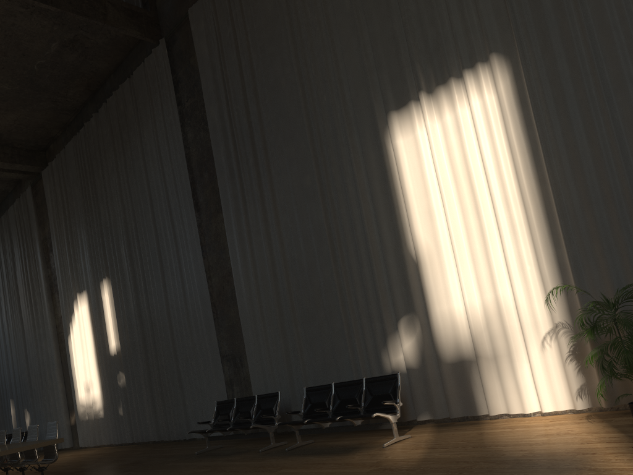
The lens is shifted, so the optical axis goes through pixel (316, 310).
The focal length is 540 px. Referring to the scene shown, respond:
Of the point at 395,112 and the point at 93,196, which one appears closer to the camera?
the point at 395,112

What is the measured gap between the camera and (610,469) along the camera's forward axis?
12.6 ft

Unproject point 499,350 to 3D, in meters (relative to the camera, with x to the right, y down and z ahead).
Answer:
(2.30, 0.49, 6.81)

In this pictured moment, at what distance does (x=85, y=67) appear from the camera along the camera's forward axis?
526 inches

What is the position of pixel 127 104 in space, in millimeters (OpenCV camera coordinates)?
(-4541, -4939, 13021)

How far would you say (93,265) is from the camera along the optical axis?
48.7 feet

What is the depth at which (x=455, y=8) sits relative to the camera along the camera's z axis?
698 centimetres

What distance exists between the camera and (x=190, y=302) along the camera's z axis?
1158 centimetres

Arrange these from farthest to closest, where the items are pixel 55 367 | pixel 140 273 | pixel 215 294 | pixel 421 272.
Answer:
pixel 55 367, pixel 140 273, pixel 215 294, pixel 421 272

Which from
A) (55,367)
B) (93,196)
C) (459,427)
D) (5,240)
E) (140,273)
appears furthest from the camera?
(5,240)

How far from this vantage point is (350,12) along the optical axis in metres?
8.18

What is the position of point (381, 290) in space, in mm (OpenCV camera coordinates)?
(954, -295, 8024)

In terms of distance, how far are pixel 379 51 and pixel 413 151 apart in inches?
62.6

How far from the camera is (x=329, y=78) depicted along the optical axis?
27.9 feet

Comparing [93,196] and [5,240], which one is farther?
[5,240]

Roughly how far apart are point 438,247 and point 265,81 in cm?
464

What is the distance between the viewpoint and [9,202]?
19837mm

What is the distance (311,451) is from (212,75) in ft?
24.7

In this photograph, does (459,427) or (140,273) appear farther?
(140,273)

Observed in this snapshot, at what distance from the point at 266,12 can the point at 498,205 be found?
5.68 metres

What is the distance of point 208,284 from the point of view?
11418mm

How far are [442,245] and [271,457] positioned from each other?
3693 millimetres

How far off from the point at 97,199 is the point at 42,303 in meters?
5.13
